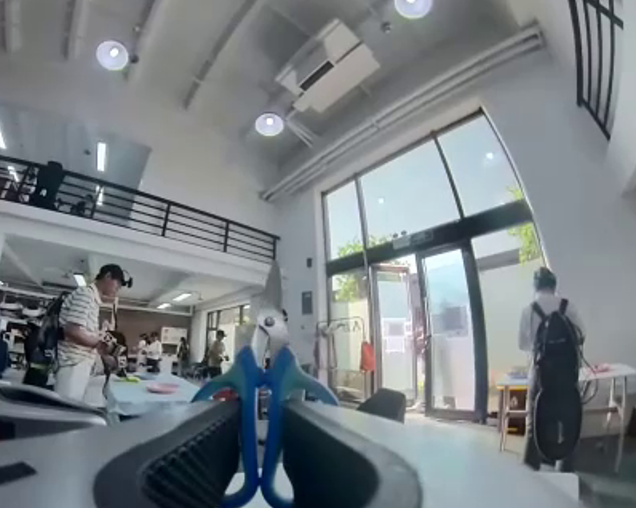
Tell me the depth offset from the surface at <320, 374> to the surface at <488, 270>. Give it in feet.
-3.1
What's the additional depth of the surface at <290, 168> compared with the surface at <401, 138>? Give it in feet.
5.1
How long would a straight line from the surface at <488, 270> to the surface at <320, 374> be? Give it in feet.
10.2
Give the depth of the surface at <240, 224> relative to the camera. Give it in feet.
15.6
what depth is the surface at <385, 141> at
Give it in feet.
14.1
